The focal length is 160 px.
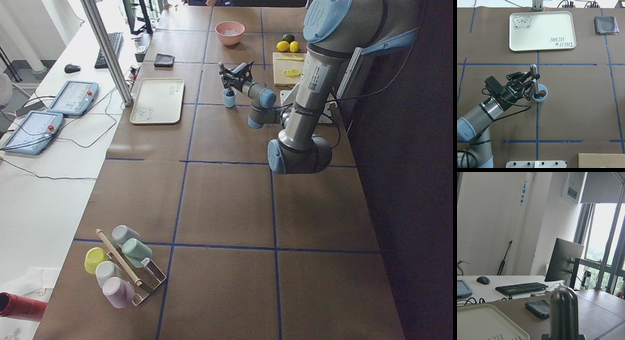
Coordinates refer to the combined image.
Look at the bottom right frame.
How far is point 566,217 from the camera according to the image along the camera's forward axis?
280.5 centimetres

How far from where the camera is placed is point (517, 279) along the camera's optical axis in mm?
1518

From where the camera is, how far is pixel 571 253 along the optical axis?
1.323 m

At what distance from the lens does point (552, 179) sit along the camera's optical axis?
2.405 meters

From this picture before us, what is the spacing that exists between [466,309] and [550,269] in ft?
2.047

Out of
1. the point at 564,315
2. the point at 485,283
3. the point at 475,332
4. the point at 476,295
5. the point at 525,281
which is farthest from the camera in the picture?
the point at 525,281

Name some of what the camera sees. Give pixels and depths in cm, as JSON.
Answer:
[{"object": "upright metal muddler", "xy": [564, 311], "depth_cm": 11.9}]

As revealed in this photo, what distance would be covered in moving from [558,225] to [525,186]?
800 mm

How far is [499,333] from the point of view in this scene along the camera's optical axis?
51.3cm

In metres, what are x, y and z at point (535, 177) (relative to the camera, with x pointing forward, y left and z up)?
(2.569, 0.078, 1.226)

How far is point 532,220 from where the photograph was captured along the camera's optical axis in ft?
8.358

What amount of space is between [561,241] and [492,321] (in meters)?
0.736

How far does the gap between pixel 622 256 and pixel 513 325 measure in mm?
2478

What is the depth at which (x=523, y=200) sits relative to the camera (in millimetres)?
2600

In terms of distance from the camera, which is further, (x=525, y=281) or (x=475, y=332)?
(x=525, y=281)

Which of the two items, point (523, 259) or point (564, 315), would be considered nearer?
point (564, 315)

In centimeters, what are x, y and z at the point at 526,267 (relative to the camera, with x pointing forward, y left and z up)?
(255.4, 22.4, -17.2)

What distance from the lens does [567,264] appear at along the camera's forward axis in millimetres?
1308
